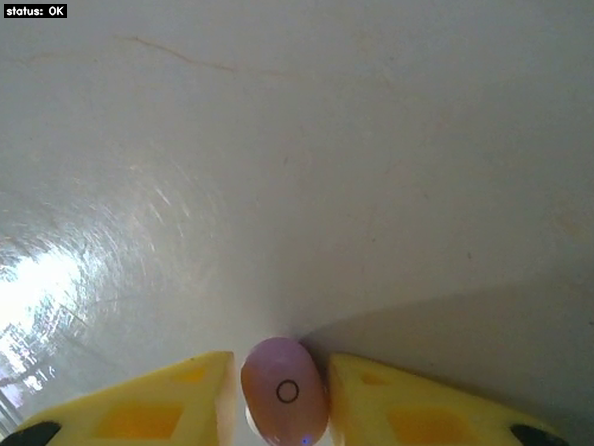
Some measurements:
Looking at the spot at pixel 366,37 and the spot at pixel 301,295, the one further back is the spot at pixel 301,295.
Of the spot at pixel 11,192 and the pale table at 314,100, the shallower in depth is the pale table at 314,100.
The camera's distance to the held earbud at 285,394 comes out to 8.6 centimeters.
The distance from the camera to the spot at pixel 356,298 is 8.1 centimeters.
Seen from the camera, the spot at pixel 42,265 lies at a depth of 14.9 centimeters.
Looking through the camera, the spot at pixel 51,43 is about 9.7 centimeters away.
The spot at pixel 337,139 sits 6.9 centimeters from the camera.
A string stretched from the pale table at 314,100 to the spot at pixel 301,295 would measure 3.7 centimeters.
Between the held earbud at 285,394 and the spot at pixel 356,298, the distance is 2.3 centimeters.
